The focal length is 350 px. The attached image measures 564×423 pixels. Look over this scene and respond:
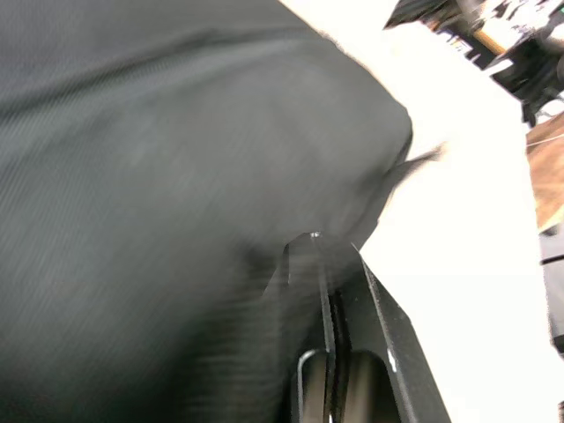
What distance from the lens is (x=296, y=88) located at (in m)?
0.15

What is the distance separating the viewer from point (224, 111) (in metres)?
0.12

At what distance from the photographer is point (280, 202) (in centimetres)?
11.3

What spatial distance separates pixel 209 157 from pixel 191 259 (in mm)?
33

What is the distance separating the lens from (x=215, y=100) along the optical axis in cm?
12.0

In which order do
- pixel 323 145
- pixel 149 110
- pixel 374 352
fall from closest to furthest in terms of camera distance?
1. pixel 374 352
2. pixel 149 110
3. pixel 323 145

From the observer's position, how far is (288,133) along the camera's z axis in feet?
0.43

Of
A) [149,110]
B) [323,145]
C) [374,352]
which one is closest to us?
[374,352]

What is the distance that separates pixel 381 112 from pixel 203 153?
116 millimetres

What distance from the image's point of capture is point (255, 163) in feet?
0.37

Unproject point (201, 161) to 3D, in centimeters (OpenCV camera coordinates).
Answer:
(-2.4, -1.4, 10.2)

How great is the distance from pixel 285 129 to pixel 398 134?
3.20 inches

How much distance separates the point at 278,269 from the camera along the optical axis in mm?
73

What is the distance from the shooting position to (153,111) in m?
0.10

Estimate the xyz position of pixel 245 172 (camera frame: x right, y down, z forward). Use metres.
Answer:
(-0.012, -0.012, 0.110)

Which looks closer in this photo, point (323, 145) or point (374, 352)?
point (374, 352)

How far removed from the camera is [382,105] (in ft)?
0.62

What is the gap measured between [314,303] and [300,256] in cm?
1.3

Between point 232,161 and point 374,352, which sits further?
point 232,161

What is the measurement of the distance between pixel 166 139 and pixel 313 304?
2.54 inches

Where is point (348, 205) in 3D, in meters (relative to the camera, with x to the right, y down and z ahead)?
(0.025, -0.002, 0.132)

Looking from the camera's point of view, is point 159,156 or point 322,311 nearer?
point 322,311
